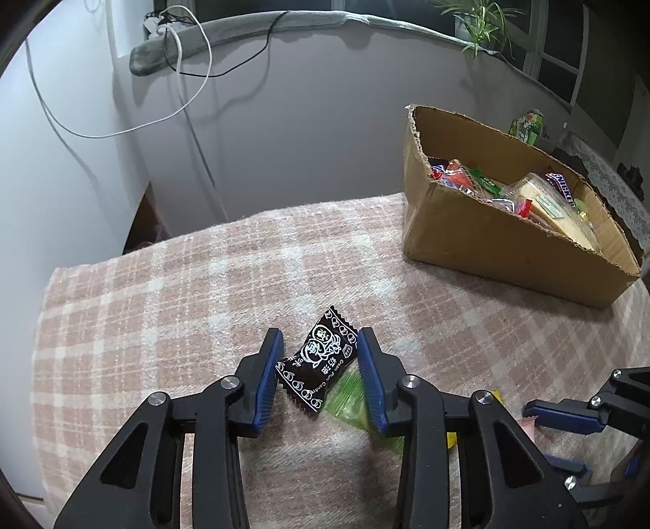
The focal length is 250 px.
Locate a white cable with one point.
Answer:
(121, 132)

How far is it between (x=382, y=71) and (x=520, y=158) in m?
0.38

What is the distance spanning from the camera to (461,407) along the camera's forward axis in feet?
0.22

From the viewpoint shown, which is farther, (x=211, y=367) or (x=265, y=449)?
(x=211, y=367)

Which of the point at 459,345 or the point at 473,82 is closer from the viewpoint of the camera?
the point at 459,345

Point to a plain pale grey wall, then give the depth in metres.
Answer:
[309, 121], 0.474 metres

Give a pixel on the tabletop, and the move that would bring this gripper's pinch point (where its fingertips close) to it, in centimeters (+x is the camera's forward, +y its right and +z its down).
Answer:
(163, 305), offset (0.1, -9.7, -1.3)

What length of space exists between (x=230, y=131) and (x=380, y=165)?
384 millimetres

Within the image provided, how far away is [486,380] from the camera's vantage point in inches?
4.20

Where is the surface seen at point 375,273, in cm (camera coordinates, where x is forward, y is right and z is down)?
(14.8, 3.3, 0.2)

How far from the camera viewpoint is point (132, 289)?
0.14m

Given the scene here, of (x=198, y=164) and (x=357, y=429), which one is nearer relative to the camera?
(x=357, y=429)

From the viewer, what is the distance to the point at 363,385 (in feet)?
0.33

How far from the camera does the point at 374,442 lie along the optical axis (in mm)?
93

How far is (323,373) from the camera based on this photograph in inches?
4.21

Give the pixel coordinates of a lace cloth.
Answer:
(609, 179)

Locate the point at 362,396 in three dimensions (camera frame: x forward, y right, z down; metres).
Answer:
(0.104, 0.019, 0.058)

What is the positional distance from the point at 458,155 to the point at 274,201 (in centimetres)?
47.7

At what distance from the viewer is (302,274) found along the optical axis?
14.7 cm

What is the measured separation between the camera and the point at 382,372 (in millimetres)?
85

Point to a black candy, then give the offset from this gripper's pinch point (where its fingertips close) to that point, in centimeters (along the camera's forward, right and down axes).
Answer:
(321, 361), offset (-2.1, 0.1, 0.7)

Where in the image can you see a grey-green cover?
(227, 30)

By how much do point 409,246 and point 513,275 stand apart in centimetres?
7.9
